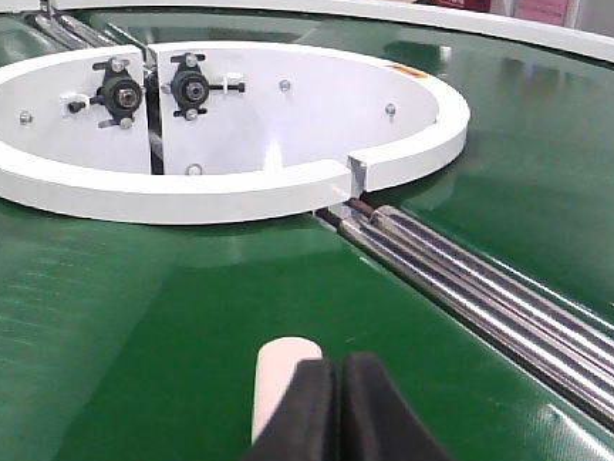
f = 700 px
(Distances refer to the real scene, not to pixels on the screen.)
1. How far apart, point to point, are the spot at pixel column 158, row 108 and the spot at pixel column 164, row 34?
around 32.8cm
2. depth of the spot at pixel column 563, row 372
around 49.2cm
3. Give me the depth of the spot at pixel column 273, row 155.
around 118.8cm
